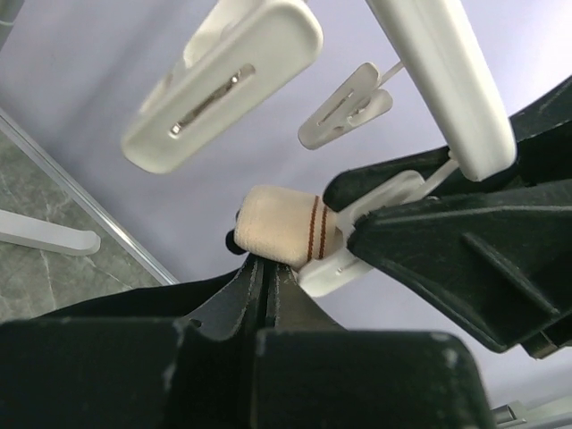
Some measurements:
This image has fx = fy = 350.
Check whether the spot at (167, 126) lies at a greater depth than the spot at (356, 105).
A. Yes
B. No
B
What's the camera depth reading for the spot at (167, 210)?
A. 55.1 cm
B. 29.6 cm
A
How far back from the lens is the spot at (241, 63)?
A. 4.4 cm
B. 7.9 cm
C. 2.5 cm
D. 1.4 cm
B
